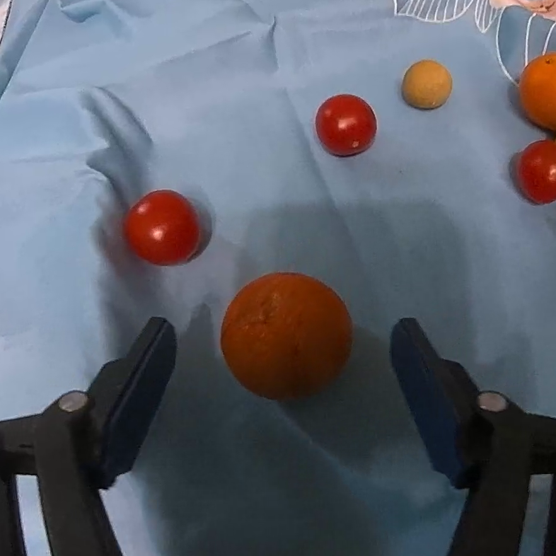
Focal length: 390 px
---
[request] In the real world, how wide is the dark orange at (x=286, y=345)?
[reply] 1.6 inches.
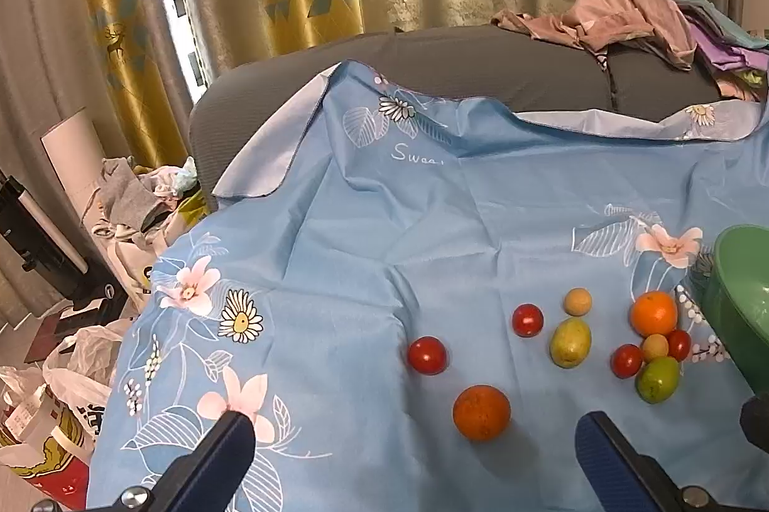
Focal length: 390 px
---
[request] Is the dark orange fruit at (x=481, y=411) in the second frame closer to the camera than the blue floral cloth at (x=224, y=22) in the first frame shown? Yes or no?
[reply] No.
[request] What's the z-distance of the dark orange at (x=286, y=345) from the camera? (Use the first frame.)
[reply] 4.1 inches.
